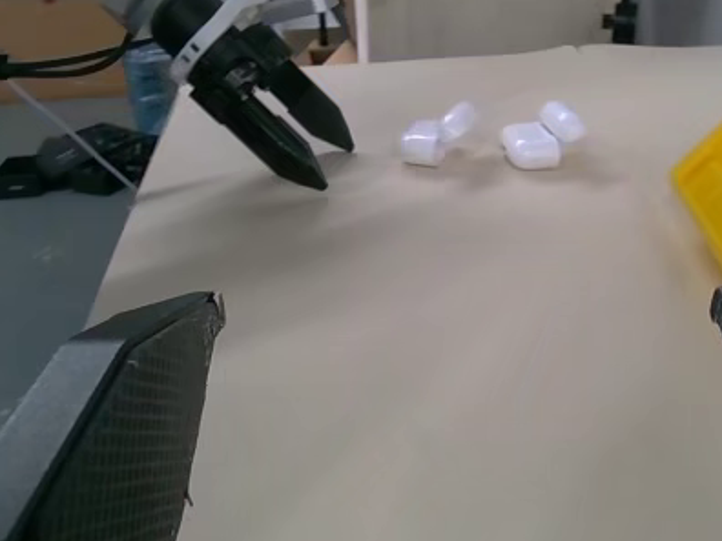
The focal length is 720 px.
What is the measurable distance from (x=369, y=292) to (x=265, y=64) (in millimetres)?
176

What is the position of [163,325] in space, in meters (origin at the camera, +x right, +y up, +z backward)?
(-0.023, -0.006, -0.087)

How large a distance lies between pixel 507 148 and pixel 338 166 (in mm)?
121

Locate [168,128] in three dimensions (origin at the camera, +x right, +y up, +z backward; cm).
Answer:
(-15.3, 11.4, -59.3)

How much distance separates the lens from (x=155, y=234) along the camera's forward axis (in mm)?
435

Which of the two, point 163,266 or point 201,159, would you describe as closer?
point 163,266

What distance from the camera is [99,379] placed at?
7.2 centimetres

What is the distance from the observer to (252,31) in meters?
0.444

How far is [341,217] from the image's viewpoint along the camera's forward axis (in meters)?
0.443

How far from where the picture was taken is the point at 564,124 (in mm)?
487

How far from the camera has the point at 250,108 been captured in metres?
0.445

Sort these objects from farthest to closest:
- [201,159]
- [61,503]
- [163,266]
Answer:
1. [201,159]
2. [163,266]
3. [61,503]

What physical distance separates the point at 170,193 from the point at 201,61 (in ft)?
0.310

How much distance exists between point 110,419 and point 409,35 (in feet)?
3.758

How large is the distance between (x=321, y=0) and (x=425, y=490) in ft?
1.019

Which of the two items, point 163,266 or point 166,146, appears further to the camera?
point 166,146

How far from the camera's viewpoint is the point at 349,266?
39.2cm

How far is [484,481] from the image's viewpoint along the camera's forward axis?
253 millimetres

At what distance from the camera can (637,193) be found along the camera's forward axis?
1.484 ft

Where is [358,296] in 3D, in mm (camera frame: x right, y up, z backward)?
(-1, -13, -367)

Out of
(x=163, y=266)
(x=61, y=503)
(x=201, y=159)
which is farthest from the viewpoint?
(x=201, y=159)

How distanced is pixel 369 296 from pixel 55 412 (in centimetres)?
30.0
